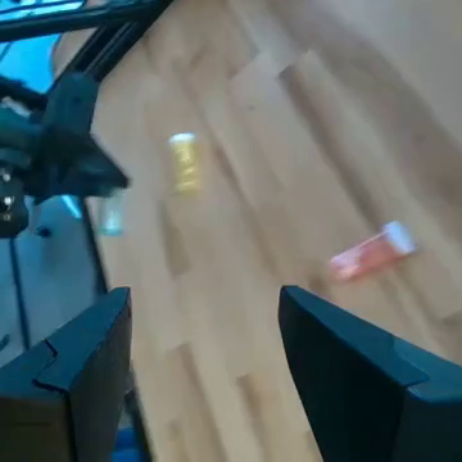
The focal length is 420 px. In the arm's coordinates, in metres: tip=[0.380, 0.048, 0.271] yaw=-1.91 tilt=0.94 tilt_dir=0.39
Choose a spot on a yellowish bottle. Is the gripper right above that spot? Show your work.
Yellowish bottle: pixel (184, 163)
Going straight down, the gripper lands at: (440, 336)
Offset right in the image ≈ -0.229 m
Offset up in the image ≈ 0.203 m
Image right, in the arm's axes = (cos(yaw), sin(yaw)) = (cos(-1.91), sin(-1.91)) = (-0.333, -0.943)
Image up, in the arm's axes = (-sin(yaw), cos(yaw)) = (0.943, -0.333)
Move = offset right * image right + offset up * image up = -0.229 * (-0.333, -0.943) + 0.203 * (0.943, -0.333) = (0.268, 0.148) m
New position = tip + move = (0.380, 0.048) + (0.268, 0.148) = (0.648, 0.196) m
Distance to move = sqrt(0.268^2 + 0.148^2) = 0.306 m
Lined up (within 0.02 m)? 0.306 >= 0.02, so no
